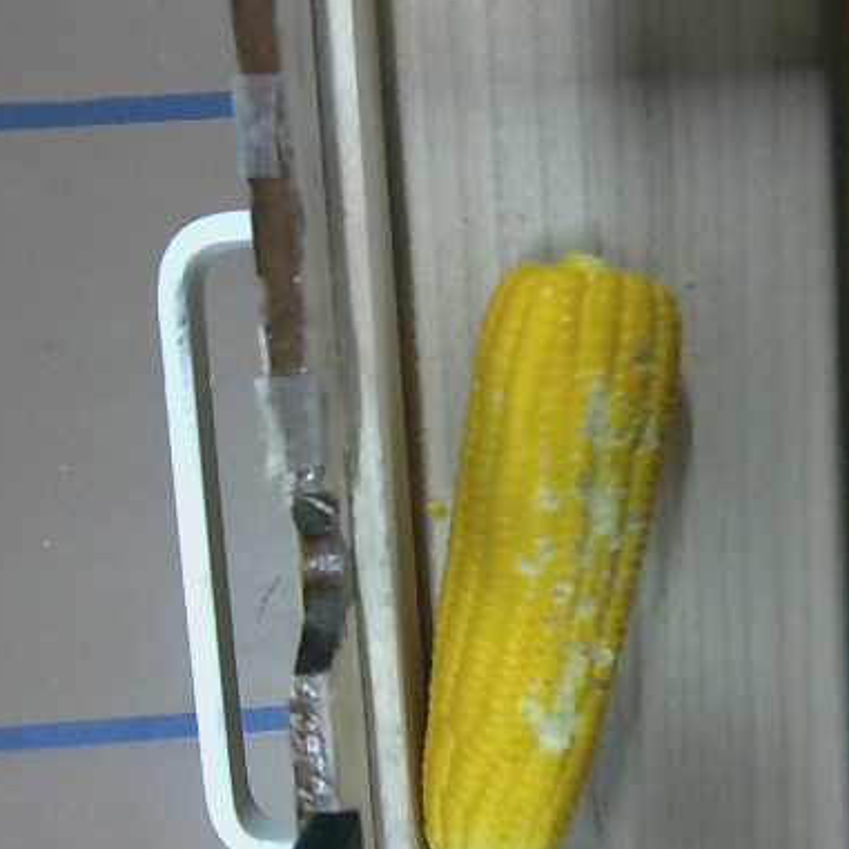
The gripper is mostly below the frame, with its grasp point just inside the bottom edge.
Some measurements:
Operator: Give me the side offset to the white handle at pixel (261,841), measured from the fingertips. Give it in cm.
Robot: 9.0 cm left
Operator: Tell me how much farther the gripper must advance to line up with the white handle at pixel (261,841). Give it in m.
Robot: ~0.099 m
